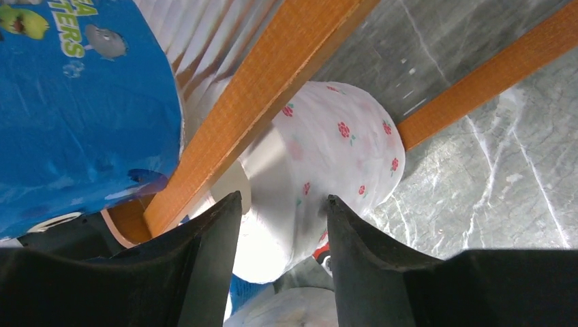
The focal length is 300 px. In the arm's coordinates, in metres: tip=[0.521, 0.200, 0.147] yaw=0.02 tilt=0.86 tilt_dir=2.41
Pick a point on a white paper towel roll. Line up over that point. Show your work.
White paper towel roll: at (328, 151)
Spot straight below the gripper: (282, 199)
Error right in the picture: about 0.013 m
Error up in the picture: about 0.024 m
Picture right, in the arm's axes = (cos(yaw), sin(yaw)) = (cos(0.02), sin(0.02)) = (1.000, 0.020)
Picture up, in the arm's axes = (-sin(yaw), cos(yaw)) = (-0.020, 1.000)
Move = error right * picture right + error up * picture up = 0.013 * (1.000, 0.020) + 0.024 * (-0.020, 1.000) = (0.013, 0.024) m
Goal = tip + move = (0.521, 0.200) + (0.013, 0.024) = (0.534, 0.224) m
Distance to move = sqrt(0.013^2 + 0.024^2) = 0.027 m
Already lined up (within 0.02 m)? 0.027 >= 0.02, so no
